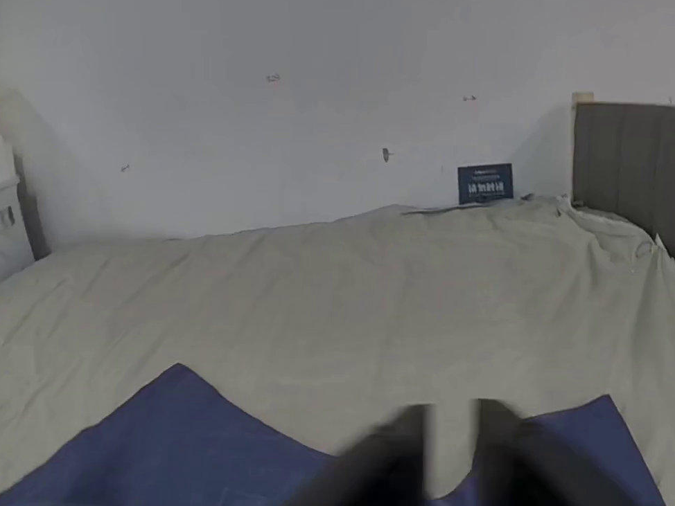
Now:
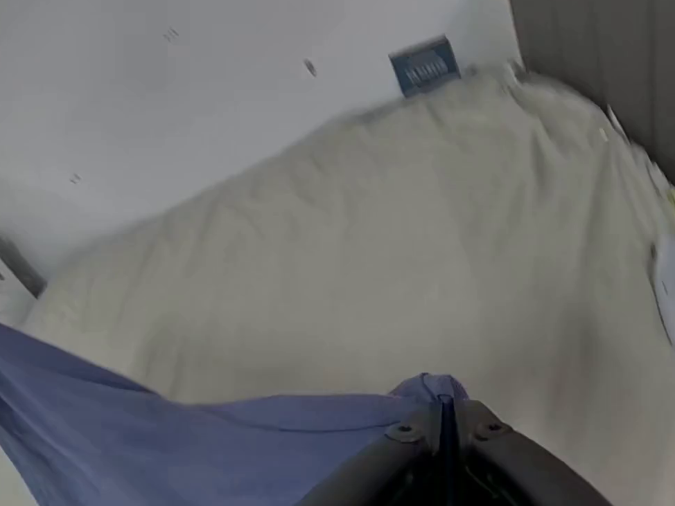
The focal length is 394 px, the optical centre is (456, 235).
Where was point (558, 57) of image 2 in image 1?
[613, 193]
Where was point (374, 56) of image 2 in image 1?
[444, 162]
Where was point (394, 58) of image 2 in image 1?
[461, 169]
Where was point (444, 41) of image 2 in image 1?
[508, 168]
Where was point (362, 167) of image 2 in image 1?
[420, 246]
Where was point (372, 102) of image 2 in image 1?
[430, 205]
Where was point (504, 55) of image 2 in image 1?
[558, 191]
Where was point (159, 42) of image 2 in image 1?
[261, 80]
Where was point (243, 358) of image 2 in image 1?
[274, 363]
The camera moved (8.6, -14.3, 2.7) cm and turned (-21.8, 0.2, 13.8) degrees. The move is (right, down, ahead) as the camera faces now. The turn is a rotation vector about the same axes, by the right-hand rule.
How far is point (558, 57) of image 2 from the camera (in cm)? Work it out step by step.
In image 1: (613, 193)
Lens distortion: too large to triangulate
Depth by eye ≈ 75.5 cm
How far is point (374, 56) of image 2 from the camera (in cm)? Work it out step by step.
In image 1: (444, 162)
Lens distortion: too large to triangulate
Depth by eye ≈ 103.5 cm
